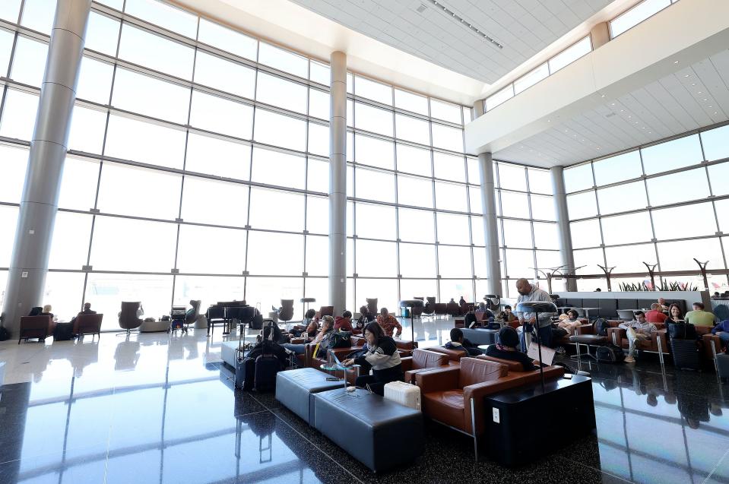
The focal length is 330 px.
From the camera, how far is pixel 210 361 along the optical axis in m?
6.27

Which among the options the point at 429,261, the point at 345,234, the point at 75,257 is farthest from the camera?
the point at 429,261

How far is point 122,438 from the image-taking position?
2959mm

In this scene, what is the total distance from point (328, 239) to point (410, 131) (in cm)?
718

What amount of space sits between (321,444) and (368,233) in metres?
11.5

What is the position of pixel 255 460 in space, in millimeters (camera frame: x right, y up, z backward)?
(-876, -1745, -2602)

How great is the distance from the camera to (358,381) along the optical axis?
11.2 feet

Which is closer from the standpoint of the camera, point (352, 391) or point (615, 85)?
point (352, 391)

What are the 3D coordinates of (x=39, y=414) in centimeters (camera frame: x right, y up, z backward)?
(-348, -185, -349)

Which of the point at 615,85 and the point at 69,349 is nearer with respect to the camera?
the point at 69,349

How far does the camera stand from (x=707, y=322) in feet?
19.4

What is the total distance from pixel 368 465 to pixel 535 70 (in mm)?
18201

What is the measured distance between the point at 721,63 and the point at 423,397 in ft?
50.4

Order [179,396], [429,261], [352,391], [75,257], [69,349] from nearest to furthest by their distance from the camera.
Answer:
[352,391] → [179,396] → [69,349] → [75,257] → [429,261]

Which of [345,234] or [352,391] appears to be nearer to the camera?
[352,391]

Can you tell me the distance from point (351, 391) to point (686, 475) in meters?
2.56

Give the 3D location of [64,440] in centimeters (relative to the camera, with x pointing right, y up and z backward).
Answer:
(-269, -178, -291)

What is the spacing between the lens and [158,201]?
10.9 m

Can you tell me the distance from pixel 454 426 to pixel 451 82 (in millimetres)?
17037

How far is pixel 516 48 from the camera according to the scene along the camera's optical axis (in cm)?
1129

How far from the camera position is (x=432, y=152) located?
16.7m

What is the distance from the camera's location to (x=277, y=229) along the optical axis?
41.3ft

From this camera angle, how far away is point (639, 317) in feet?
21.1
